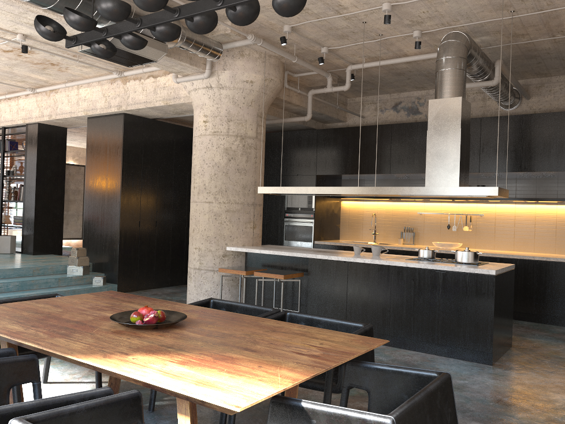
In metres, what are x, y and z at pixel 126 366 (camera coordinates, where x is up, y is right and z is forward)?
(-0.66, -0.66, 2.18)

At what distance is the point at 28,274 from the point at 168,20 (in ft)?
21.1

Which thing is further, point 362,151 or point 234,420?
point 362,151

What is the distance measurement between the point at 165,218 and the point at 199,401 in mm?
7767

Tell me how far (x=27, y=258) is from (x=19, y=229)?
7.93 ft

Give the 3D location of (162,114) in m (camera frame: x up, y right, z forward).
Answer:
(1.63, -2.01, 8.61)

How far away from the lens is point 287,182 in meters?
9.82

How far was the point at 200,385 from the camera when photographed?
1.99 m

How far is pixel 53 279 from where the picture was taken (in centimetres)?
799

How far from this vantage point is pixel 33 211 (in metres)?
9.96

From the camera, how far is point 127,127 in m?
8.64

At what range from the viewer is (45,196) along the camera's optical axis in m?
10.1

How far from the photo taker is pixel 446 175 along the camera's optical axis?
222 inches

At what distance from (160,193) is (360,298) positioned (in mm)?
4783

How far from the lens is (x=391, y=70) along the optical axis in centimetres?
819

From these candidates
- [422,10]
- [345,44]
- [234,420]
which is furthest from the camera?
[345,44]

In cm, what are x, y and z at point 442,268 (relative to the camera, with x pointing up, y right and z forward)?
(-59, 168, 535)

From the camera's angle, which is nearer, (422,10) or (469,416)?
(469,416)

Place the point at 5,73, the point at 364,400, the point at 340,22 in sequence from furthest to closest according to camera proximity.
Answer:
the point at 5,73
the point at 340,22
the point at 364,400

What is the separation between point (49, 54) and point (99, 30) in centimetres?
513

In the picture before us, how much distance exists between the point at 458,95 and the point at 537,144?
7.97 feet

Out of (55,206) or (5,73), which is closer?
(5,73)

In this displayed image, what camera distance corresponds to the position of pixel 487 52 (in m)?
7.13
